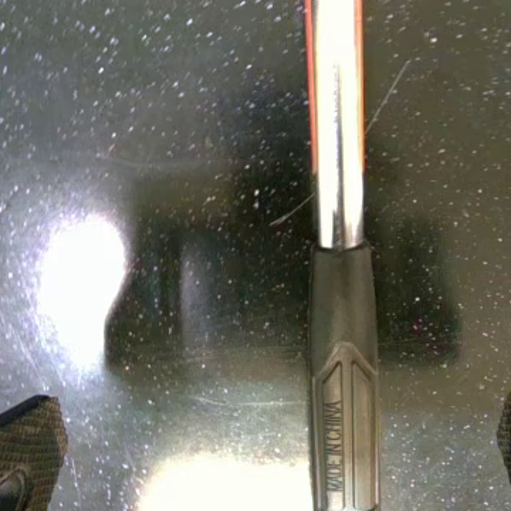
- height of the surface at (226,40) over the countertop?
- It's 0.0 cm up.
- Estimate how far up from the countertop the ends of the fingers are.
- The drop is 1.5 cm.
